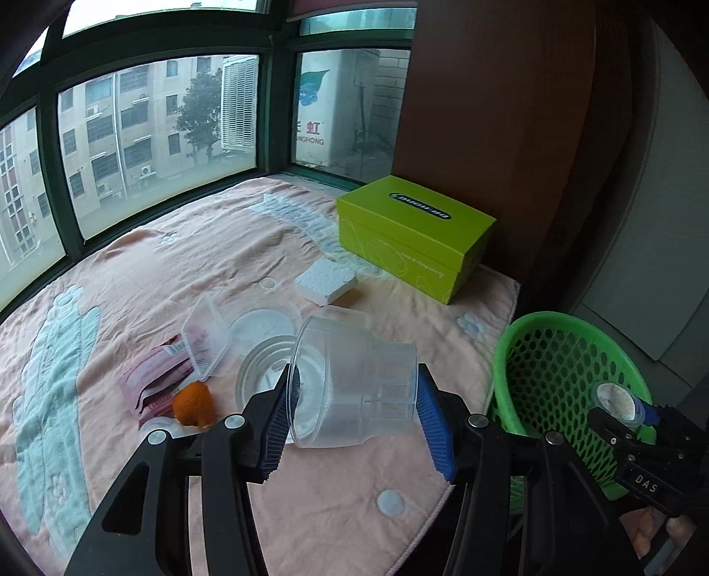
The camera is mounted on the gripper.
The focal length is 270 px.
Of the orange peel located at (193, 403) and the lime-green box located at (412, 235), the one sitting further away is the lime-green box.
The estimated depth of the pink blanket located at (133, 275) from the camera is 34.8 cm.
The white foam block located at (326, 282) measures 6.7 cm across.
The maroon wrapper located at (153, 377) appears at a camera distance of 20.8 cm.
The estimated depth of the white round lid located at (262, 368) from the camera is 23.9 cm.
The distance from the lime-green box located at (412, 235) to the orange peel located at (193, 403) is 30.8 cm.
